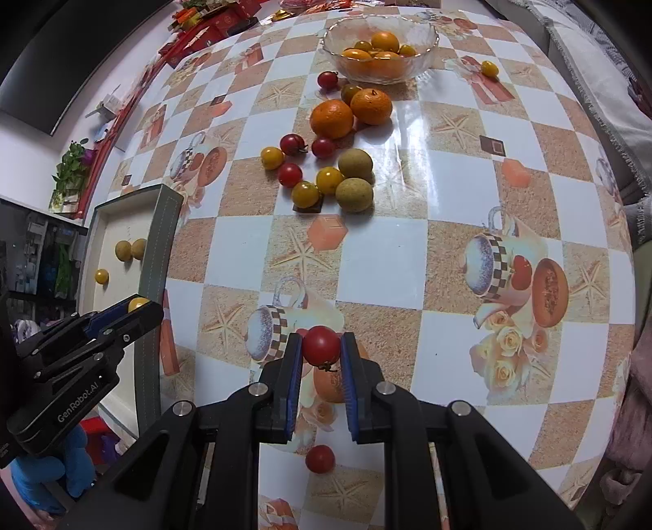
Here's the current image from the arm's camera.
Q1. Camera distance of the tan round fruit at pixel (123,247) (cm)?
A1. 24.0

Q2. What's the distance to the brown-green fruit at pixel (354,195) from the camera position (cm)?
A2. 16.8

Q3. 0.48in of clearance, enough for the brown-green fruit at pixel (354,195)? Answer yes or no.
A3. No.

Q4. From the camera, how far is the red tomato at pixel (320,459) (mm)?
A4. 149

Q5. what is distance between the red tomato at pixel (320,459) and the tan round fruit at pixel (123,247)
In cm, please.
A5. 31.2

